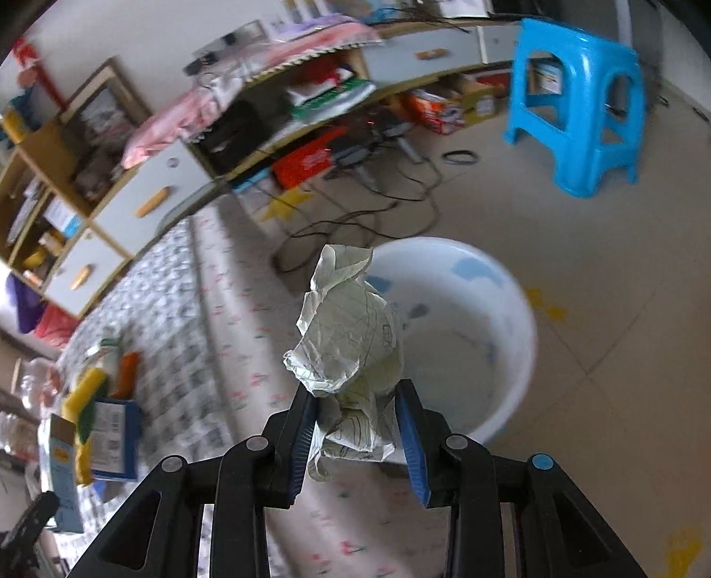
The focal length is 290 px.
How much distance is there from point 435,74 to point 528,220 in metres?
0.607

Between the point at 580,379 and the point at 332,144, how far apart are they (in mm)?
852

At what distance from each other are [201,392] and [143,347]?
0.488 feet

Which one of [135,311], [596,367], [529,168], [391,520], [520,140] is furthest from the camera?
[520,140]

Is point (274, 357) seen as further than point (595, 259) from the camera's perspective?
No

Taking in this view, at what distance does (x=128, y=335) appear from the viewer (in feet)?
1.077

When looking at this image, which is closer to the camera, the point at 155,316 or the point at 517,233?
the point at 155,316

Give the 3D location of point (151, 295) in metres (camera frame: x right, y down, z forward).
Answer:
(-0.300, 0.003, 0.353)

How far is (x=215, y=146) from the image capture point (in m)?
0.684

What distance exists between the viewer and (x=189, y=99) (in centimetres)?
59.5

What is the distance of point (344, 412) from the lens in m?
0.112

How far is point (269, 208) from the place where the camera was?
0.907m

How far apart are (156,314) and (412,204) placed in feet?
2.073

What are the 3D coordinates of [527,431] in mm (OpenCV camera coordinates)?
(292, 233, 385)

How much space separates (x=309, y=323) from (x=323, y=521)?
5.95 inches

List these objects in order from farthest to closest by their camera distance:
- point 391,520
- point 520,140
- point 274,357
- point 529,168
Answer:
point 520,140 → point 529,168 → point 274,357 → point 391,520

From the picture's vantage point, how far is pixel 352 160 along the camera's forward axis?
759 millimetres

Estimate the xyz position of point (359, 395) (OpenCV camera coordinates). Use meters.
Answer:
(0.002, 0.043, 0.113)

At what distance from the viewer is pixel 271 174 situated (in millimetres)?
872

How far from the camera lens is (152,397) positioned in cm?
25.2

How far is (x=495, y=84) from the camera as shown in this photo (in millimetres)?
874

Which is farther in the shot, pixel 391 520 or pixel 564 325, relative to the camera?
pixel 564 325

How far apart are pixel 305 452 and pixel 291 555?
15.1cm
